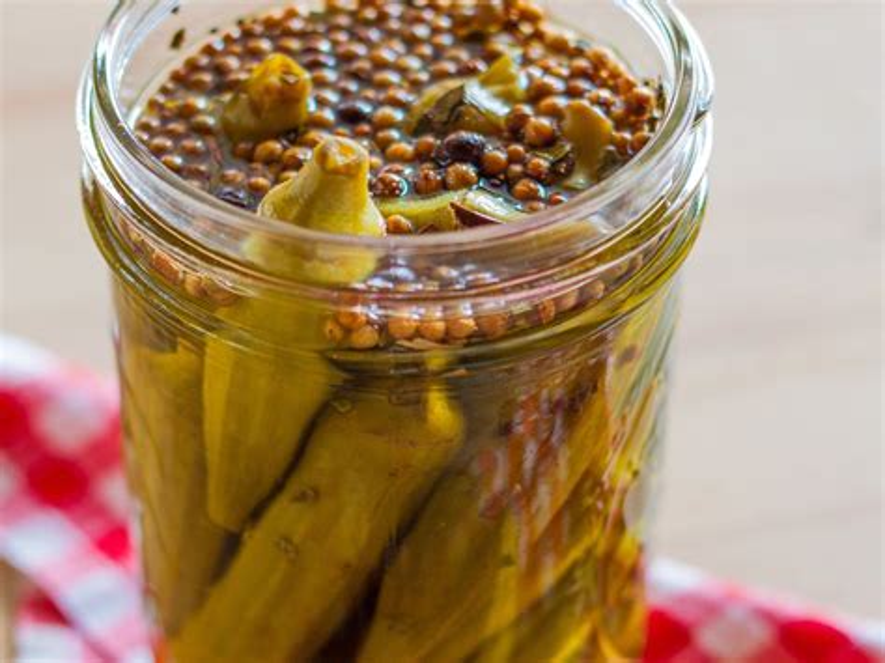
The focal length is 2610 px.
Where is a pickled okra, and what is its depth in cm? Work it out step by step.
Pixel: (279, 381)
Edges: (219, 523), (346, 142)
Apparent span = sqrt((346 - 219)^2 + (523 - 142)^2) = 402 px
Actual span: about 5.0 cm
Distance from the camera = focal length * actual span / apparent span = 2610 * 5.0 / 402 = 32.5 cm
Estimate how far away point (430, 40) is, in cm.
36.9
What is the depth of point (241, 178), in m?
0.340
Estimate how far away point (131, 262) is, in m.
0.331
